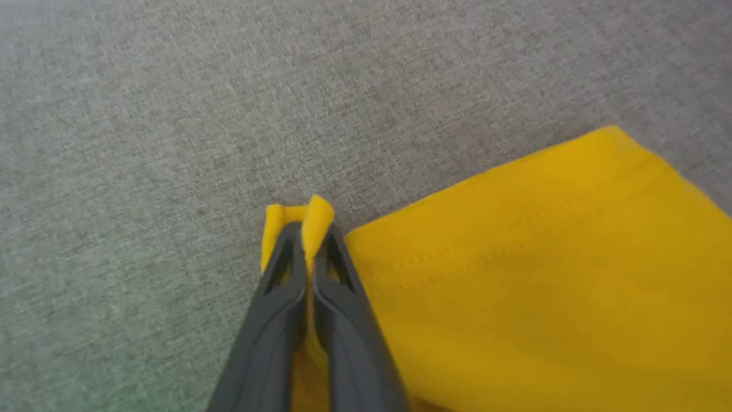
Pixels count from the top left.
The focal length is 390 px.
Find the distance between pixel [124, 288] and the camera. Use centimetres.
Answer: 9.9 cm
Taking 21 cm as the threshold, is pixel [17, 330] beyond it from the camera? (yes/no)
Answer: No
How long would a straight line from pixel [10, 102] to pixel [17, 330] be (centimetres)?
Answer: 7.3 cm
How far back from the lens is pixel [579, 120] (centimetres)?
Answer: 12.6 cm
